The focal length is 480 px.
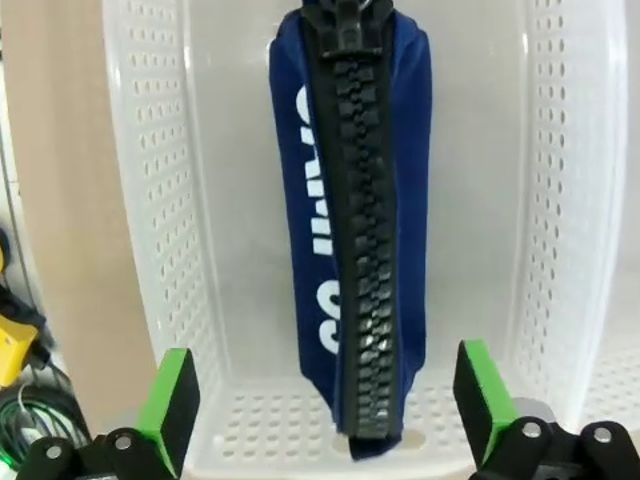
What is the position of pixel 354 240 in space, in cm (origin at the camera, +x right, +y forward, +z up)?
(1.2, 17.4, 0.0)

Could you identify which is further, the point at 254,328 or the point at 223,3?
the point at 254,328

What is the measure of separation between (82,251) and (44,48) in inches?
5.03

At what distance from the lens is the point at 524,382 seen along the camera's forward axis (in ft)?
0.906

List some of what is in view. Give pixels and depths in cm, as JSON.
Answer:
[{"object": "pouch", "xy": [352, 211], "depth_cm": 17.2}, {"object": "basket", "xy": [152, 184], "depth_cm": 20.4}]

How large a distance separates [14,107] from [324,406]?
0.877ft

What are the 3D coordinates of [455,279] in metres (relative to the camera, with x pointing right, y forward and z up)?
(0.080, 0.281, -0.024)

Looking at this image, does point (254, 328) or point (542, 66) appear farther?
point (254, 328)

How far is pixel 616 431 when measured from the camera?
0.088m

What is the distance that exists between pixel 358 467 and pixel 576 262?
15.6 cm

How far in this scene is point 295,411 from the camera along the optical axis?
28.1 cm

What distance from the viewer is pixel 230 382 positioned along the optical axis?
0.300 metres

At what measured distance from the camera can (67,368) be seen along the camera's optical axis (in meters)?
0.312

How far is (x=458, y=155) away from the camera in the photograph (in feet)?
0.845

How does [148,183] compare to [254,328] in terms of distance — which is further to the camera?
[254,328]

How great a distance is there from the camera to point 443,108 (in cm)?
24.9

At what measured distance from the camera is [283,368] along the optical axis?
0.299 metres

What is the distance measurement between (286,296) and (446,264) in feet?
0.314
